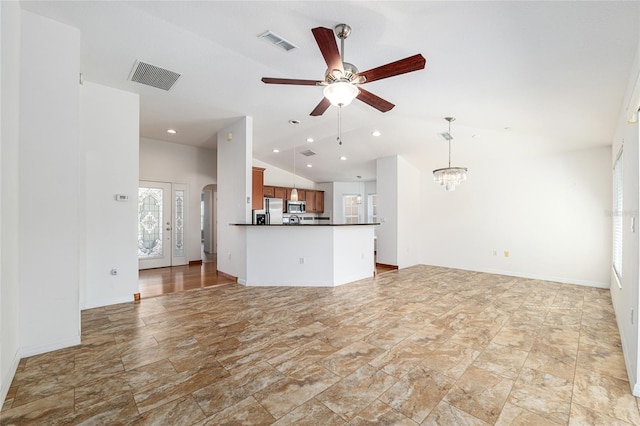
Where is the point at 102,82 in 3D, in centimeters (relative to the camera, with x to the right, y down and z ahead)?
(-281, -169, 368)

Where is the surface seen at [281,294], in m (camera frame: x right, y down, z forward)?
(-0.60, 1.27, 4.43)

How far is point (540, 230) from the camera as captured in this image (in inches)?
227

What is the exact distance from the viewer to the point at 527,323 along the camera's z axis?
11.0ft

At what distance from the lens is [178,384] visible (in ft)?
6.80

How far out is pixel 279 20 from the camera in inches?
96.7

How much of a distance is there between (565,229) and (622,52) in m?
4.07

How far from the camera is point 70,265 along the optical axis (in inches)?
107

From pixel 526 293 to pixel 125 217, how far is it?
630cm

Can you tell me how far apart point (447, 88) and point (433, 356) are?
3.01 metres

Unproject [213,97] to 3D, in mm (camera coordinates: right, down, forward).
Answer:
(-1553, -1684, 4152)

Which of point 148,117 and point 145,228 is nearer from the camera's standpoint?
point 148,117

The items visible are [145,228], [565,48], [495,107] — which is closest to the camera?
[565,48]

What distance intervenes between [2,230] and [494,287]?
20.6ft

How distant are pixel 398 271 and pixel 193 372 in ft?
16.6

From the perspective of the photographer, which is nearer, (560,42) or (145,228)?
(560,42)

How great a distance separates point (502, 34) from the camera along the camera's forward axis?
2.40 metres

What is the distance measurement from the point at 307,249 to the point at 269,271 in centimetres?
77

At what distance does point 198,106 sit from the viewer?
14.6 ft

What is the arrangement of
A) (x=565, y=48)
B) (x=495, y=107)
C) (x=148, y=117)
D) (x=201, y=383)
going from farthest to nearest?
(x=148, y=117), (x=495, y=107), (x=565, y=48), (x=201, y=383)

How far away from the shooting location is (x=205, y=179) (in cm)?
721

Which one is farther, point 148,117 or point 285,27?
point 148,117

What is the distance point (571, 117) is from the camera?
3.96m
